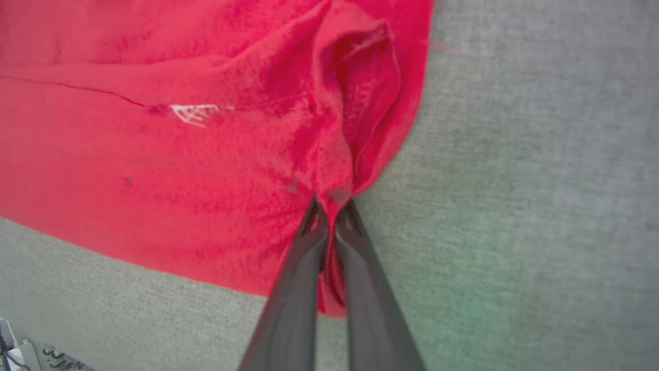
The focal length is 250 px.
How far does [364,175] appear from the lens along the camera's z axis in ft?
0.289

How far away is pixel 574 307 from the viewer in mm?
80

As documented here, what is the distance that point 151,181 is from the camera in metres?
0.111

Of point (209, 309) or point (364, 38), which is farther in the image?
point (209, 309)

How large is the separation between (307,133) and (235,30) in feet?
0.162

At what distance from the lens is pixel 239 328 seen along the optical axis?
11.1cm

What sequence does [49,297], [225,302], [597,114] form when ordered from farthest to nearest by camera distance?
[49,297], [225,302], [597,114]

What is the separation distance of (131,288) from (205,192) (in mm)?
70

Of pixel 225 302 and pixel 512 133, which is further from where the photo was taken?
pixel 225 302

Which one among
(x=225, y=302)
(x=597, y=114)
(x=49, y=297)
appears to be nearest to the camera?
(x=597, y=114)

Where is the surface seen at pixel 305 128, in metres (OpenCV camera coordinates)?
(-0.009, -0.020, 0.092)

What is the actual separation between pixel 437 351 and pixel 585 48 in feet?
0.371

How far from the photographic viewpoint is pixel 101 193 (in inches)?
4.70

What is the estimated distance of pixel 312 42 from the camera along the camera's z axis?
3.32 inches

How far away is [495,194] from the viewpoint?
0.269 ft

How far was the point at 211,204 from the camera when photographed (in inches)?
4.15

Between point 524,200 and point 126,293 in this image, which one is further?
point 126,293

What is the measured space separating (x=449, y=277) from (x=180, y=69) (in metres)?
0.127

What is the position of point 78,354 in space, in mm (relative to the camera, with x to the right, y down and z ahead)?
(-155, 106, 145)

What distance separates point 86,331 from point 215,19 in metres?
0.181

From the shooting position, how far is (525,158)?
7.9 cm

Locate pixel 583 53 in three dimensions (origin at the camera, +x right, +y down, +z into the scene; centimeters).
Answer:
(7.9, -4.0, 7.4)

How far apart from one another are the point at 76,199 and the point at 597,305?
0.226m
